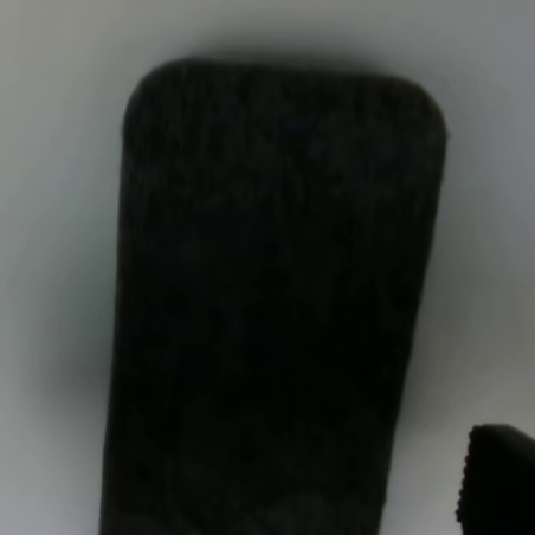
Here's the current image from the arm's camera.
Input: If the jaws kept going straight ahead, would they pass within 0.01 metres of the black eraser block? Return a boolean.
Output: False
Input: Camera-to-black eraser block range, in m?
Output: 0.119
